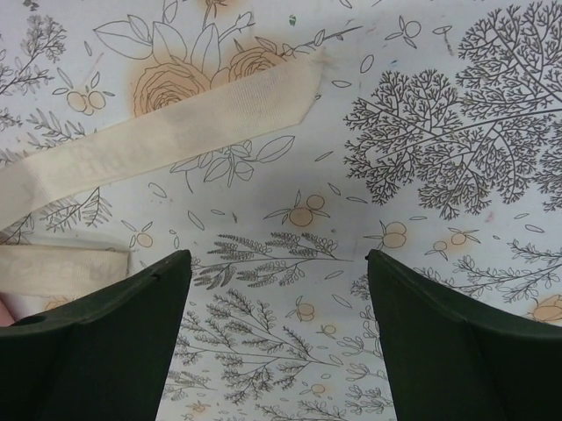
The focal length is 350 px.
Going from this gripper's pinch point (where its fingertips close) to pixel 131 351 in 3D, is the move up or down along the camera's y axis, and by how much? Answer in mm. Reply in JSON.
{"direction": "down", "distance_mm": 18}

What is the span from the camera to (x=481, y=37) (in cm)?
12.8

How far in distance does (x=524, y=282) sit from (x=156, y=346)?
0.574 feet

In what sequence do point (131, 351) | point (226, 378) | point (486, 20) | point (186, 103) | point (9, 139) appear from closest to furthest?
point (131, 351)
point (486, 20)
point (186, 103)
point (9, 139)
point (226, 378)

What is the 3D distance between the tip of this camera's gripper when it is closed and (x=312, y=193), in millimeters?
37

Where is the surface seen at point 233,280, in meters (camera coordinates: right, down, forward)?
(-0.027, 0.037, 0.196)

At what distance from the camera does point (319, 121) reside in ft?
0.491

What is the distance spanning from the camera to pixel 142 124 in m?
0.160

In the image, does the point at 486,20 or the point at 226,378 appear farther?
the point at 226,378

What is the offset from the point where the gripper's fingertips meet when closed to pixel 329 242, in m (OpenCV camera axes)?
(0.026, -0.005, 0.027)

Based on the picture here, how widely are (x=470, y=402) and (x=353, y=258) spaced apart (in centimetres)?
11.1

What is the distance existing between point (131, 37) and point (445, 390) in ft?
0.548

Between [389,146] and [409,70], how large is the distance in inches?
1.22

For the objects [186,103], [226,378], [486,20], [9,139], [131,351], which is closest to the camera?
[131,351]

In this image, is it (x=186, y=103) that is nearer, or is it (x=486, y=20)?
(x=486, y=20)

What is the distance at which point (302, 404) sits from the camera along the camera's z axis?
0.239 m

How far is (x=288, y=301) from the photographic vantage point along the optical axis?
0.198m

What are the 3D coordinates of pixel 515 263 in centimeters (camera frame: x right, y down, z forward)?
(11.5, 2.4, 16.9)

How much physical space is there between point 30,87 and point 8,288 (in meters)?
0.117

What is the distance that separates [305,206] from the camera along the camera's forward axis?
6.66 inches

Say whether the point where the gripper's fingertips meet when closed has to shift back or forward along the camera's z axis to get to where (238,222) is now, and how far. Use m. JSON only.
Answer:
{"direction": "forward", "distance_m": 0.029}

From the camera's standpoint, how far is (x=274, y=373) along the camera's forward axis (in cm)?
22.8

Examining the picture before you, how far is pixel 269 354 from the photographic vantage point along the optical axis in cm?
22.0

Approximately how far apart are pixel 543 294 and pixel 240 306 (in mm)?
162

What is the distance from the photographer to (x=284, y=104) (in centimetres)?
14.8

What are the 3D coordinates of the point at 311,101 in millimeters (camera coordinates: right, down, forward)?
(13, -48, 146)

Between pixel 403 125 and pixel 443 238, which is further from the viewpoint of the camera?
pixel 443 238
